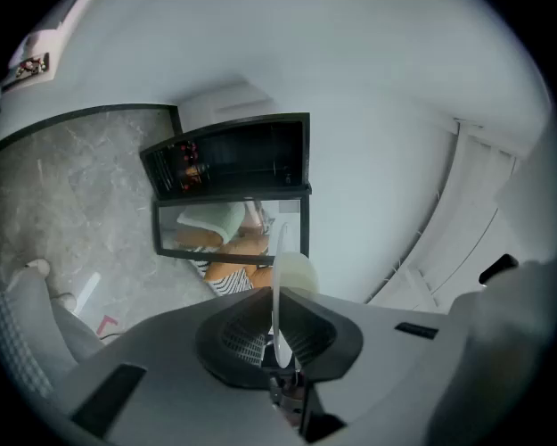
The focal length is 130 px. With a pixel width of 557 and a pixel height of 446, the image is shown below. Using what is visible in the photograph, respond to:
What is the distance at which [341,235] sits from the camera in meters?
1.425

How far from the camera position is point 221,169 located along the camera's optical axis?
2.950 feet

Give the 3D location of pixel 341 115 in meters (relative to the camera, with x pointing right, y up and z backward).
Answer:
(0.452, 0.769, -0.754)

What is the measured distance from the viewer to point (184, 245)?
2.410 ft

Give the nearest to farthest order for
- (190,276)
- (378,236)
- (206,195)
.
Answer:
(206,195) → (190,276) → (378,236)

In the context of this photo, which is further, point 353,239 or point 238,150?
point 353,239

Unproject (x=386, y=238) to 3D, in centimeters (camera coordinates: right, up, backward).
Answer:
(139.2, -20.4, -145.9)

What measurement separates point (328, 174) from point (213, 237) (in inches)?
38.56

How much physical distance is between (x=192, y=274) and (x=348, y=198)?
1.611m

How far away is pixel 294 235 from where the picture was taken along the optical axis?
0.731 metres

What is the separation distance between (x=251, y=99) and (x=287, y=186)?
2.263 feet

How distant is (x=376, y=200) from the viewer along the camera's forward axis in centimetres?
115.5

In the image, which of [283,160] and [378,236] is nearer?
[283,160]

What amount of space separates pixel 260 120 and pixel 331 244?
143.4 centimetres

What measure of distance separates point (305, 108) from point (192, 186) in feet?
3.007

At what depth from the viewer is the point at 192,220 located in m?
0.753

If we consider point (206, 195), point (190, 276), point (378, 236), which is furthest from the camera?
point (378, 236)

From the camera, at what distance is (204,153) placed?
79.4 cm

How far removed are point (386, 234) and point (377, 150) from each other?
1.059 meters

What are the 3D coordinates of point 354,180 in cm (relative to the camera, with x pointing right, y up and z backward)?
(66.2, 37.0, -105.4)

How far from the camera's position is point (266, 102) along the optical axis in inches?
28.35

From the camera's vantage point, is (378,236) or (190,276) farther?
(378,236)

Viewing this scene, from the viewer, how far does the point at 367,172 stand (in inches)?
39.41
